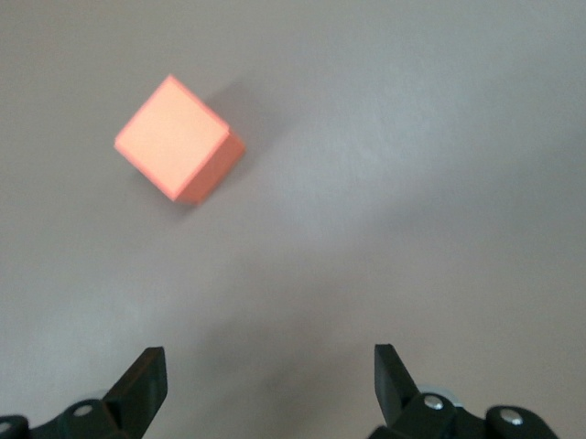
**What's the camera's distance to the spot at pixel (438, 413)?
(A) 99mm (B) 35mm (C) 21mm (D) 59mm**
A

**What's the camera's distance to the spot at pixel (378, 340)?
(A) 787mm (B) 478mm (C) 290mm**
C

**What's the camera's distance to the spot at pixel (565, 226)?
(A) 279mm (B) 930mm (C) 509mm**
A

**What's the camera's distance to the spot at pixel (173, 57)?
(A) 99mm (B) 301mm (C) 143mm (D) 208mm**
B

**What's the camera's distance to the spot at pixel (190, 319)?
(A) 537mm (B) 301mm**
B

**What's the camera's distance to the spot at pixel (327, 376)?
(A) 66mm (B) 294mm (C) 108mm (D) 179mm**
B

